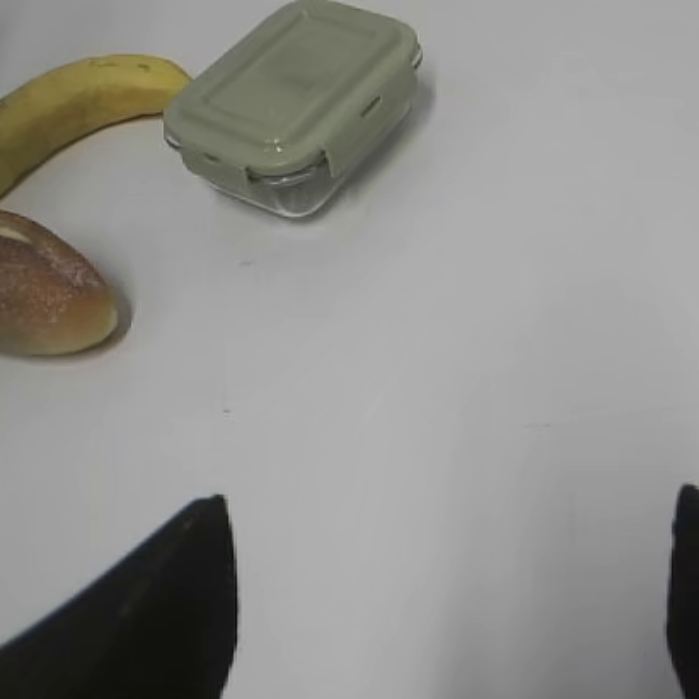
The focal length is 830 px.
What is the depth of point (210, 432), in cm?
40.6
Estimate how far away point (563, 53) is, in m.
0.558
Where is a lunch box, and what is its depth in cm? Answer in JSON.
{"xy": [295, 103], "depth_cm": 45.1}
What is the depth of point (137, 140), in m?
0.539
